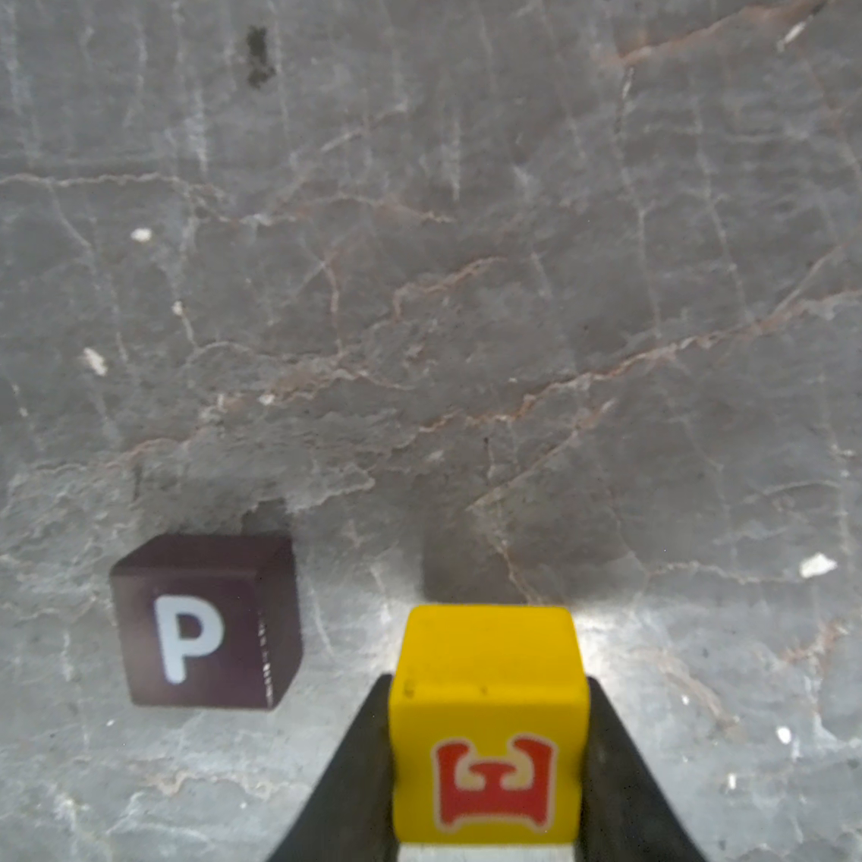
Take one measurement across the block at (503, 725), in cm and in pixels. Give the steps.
Actual span: about 2.9 cm
Opposite edges: (390, 725), (587, 725)
Span in the image = 587 - 390 = 197 px
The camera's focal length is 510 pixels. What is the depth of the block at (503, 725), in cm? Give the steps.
Depth = focal length * actual span / span in the image = 510 * 2.9 / 197 = 7.5 cm
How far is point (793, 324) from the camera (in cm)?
9.6
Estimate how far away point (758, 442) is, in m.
0.101
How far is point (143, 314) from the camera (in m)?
0.101
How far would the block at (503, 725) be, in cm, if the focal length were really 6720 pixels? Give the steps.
Depth = focal length * actual span / span in the image = 6720 * 2.9 / 197 = 98.9 cm
